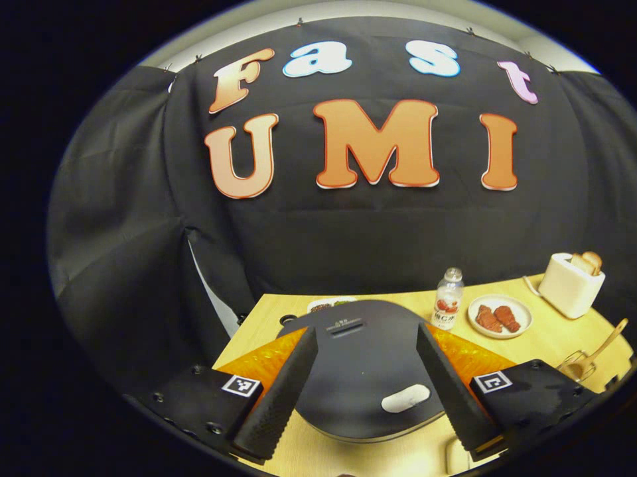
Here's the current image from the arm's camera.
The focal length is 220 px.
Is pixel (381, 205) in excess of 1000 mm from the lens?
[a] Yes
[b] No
b
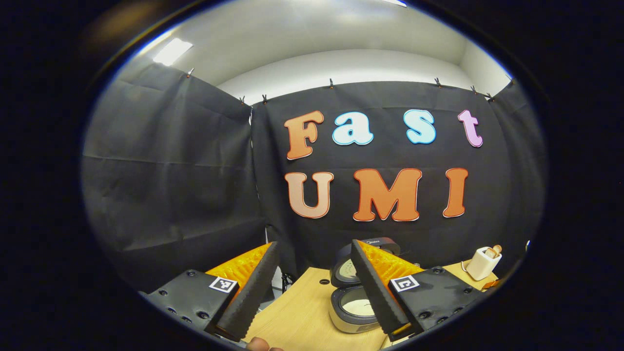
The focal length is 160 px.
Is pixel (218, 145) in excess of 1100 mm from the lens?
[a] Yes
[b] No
b
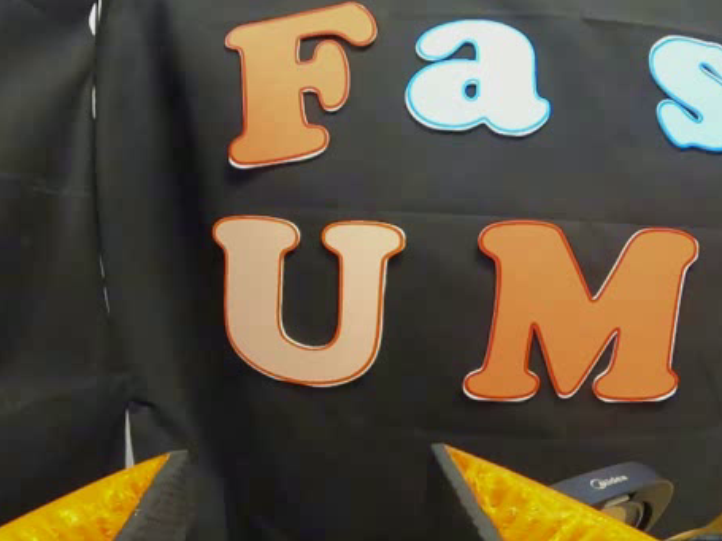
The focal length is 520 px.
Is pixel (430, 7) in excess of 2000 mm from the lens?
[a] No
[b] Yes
a
